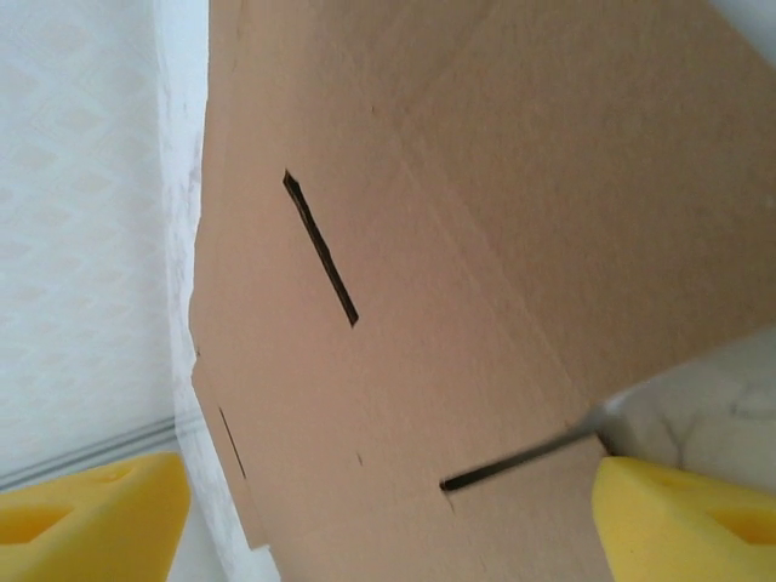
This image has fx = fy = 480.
the cardboard at pixel (483,212) left-right relation to gripper:
Right.
Vertical fingertip aim correction toward the cardboard at pixel (483,212) (wrist cam):
Up.
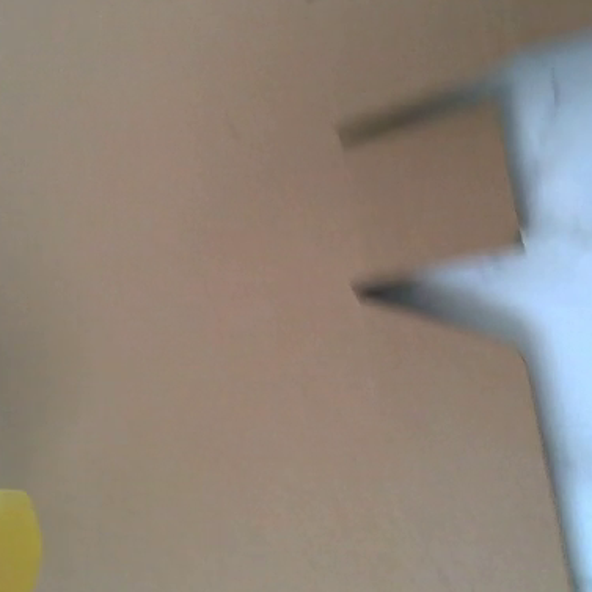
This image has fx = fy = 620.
the cardboard at pixel (270,465) left-right relation to gripper:
Left.
